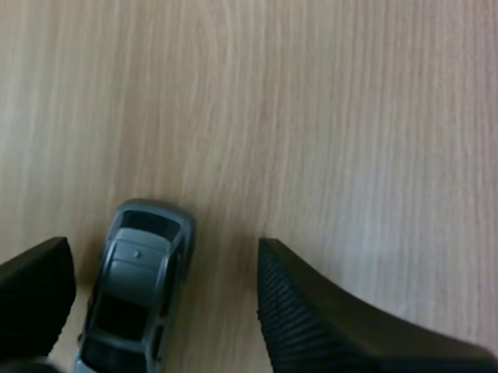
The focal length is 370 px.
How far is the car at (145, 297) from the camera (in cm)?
10.4
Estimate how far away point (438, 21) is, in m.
0.124
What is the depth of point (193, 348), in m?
0.119
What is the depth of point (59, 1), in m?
0.129
